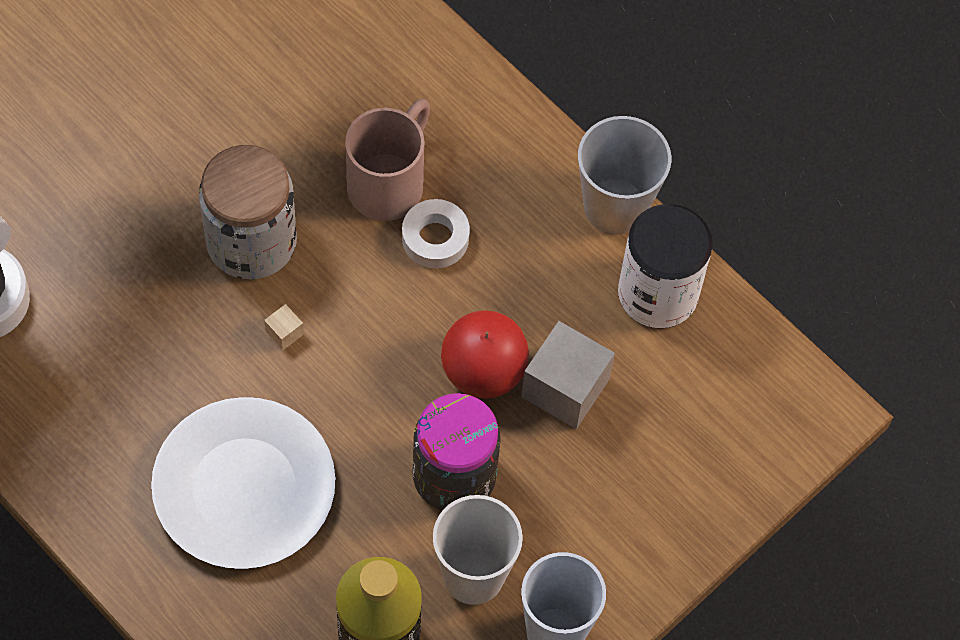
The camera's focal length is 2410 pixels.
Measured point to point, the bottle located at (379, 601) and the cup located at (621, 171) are 1.7 feet apart.
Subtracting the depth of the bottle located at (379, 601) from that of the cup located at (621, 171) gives 1.0 feet.
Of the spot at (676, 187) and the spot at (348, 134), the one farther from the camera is the spot at (676, 187).
